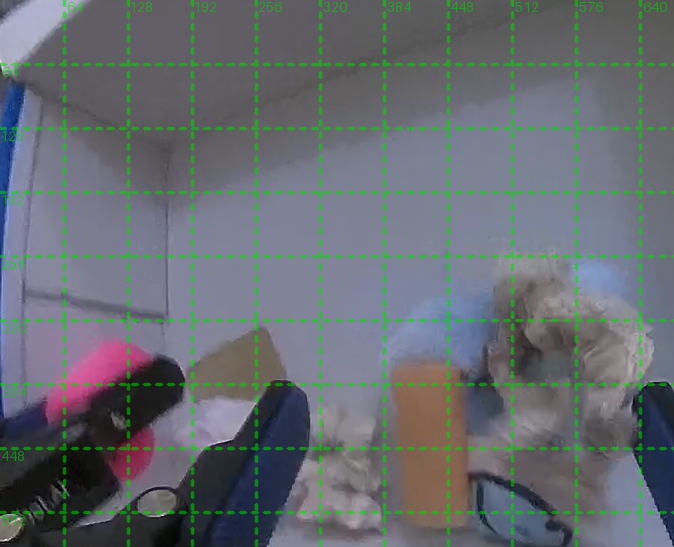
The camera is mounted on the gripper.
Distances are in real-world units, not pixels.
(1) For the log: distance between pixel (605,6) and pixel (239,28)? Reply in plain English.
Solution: The direct distance between pixel (605,6) and pixel (239,28) works out to 16.4 centimetres.
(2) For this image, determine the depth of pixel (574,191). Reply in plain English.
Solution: From the lens, pixel (574,191) is about 20.1 centimetres away.
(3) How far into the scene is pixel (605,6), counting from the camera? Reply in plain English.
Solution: In camera coordinates, pixel (605,6) has a depth of 20.3 centimetres.
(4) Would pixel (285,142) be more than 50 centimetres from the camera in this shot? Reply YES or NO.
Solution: NO
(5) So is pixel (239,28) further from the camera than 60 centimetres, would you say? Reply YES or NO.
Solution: NO
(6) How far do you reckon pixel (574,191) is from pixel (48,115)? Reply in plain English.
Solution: Pixel (48,115) lies at a distance from pixel (574,191) of about 26.7 centimetres.
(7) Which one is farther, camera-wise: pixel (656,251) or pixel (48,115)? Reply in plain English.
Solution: In this photo, of pixel (656,251) and pixel (48,115), the more distant one is pixel (48,115).
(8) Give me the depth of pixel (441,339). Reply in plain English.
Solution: In this image, the depth of pixel (441,339) is roughly 17.6 centimetres.
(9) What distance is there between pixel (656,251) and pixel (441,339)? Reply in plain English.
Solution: The segment joining pixel (656,251) and pixel (441,339) has a length of 8.7 centimetres.
